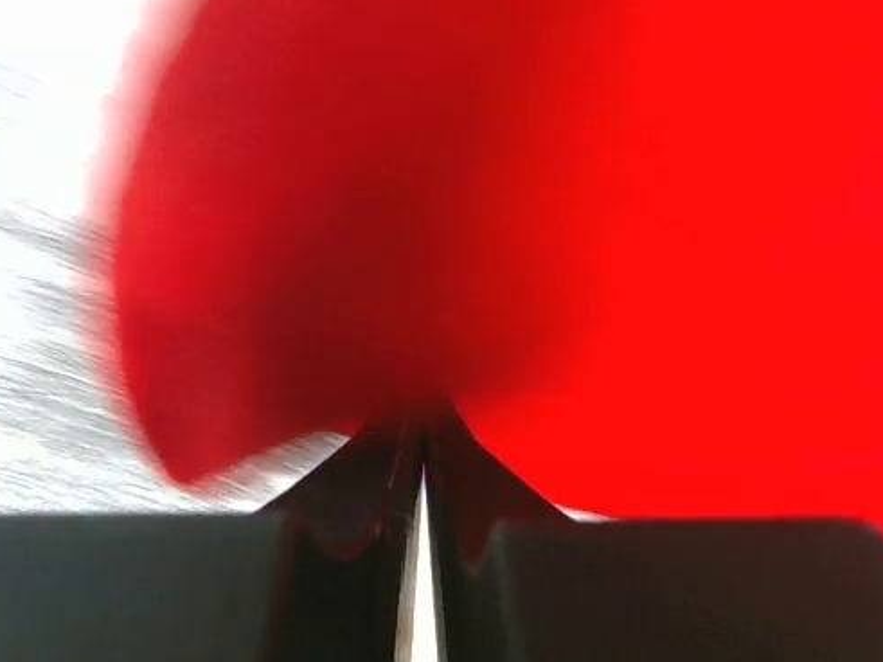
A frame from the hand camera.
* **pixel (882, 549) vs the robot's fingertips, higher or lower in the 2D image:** lower
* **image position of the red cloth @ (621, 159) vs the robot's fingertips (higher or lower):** higher
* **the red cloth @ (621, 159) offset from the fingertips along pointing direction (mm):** 10
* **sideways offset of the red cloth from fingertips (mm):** 33 right
